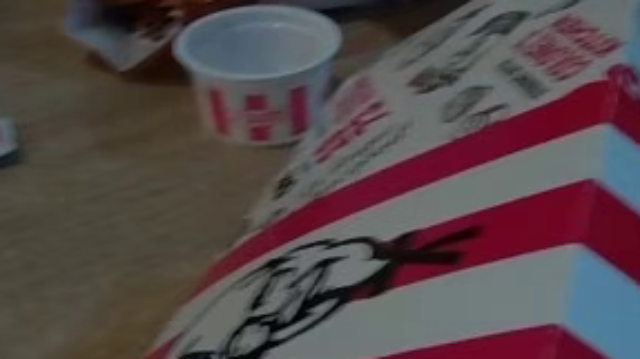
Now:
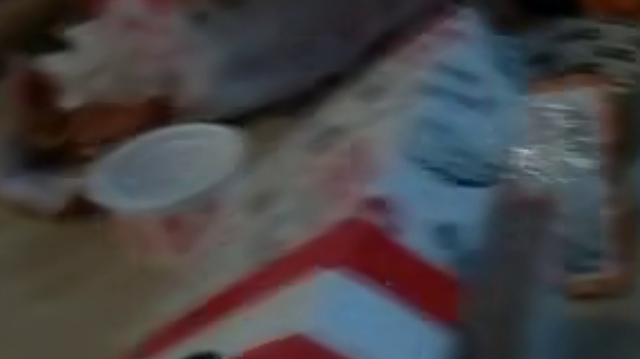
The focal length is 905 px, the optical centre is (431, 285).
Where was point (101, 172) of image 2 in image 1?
[186, 38]
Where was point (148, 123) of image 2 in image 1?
out of view
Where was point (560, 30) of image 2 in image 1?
out of view
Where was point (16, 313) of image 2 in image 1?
[78, 162]
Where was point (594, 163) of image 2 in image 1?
out of view
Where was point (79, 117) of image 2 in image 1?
out of view
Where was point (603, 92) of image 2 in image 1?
out of view
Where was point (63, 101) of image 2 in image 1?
out of view
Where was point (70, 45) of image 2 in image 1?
out of view
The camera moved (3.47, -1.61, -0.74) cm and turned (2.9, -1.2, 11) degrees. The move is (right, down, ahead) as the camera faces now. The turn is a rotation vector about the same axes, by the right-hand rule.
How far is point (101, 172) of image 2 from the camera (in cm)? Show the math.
Match in image 1: (186, 38)
Lens distortion: small
Corrected for the turn = (186, 38) rotated by (-2.9, 1.2, -11) degrees = (171, 136)
Shift in x = 171 - 101 = 70 px
Pixels from centre = 171 - 431 = -260 px
Depth = (focal length * move right - pixels from centre * move ahead) / shift = (905 * 3.47 - (-260) * (-0.74)) / 70 = (3140.35 - 192.4) / 70 = 2947.95 / 70 = 42.1 cm
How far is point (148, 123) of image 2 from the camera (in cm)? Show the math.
Match in image 1: out of view, so can't triangulate
Depth: about 46.4 cm
